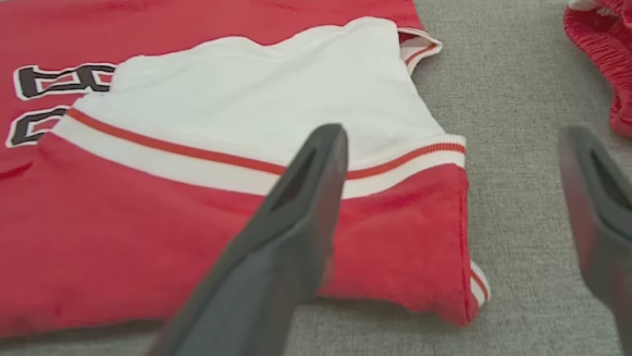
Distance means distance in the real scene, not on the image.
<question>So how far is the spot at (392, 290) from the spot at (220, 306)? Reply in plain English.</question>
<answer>About 9.5 cm apart.</answer>
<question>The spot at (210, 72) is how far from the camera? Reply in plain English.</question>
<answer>Somewhere near 24.9 cm.</answer>
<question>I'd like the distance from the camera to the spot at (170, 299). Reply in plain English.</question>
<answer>About 18.3 cm.</answer>
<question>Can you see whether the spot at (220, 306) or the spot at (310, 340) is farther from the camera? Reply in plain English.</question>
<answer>Probably the spot at (310, 340).</answer>
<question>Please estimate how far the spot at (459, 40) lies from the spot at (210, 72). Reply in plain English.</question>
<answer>Looks like 12.4 cm.</answer>
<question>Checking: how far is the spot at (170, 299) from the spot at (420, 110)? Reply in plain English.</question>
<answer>~10.7 cm</answer>
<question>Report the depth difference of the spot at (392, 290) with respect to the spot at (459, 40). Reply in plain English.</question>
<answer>That's about -10.7 cm.</answer>
